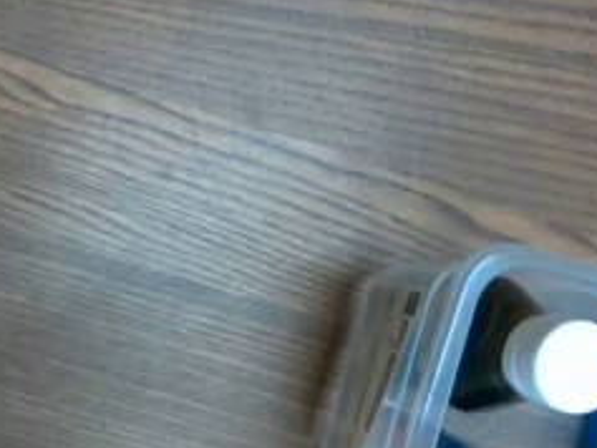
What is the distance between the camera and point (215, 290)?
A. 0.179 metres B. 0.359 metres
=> B
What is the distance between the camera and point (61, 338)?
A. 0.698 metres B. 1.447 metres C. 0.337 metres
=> C
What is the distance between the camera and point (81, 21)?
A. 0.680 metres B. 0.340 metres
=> B
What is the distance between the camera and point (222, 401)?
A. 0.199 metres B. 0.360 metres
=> B
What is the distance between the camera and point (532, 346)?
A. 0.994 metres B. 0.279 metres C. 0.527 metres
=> B
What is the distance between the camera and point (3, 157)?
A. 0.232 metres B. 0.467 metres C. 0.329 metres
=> C
